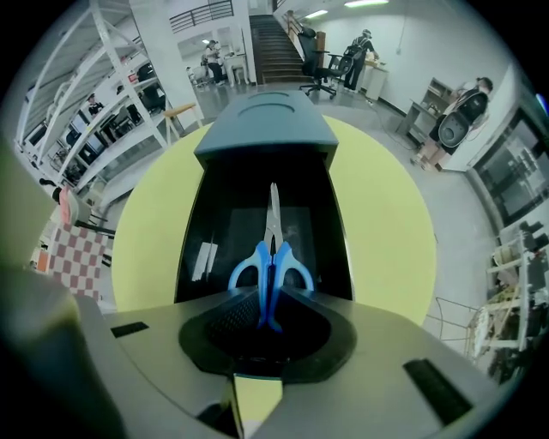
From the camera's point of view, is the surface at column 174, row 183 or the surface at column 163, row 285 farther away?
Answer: The surface at column 174, row 183 is further away.
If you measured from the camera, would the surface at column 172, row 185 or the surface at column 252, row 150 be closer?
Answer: Going with the surface at column 252, row 150.
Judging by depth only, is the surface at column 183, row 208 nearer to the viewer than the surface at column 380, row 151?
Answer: Yes
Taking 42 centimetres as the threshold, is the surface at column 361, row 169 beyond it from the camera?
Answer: No
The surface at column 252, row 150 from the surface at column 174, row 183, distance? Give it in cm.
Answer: Approximately 16.9 centimetres.
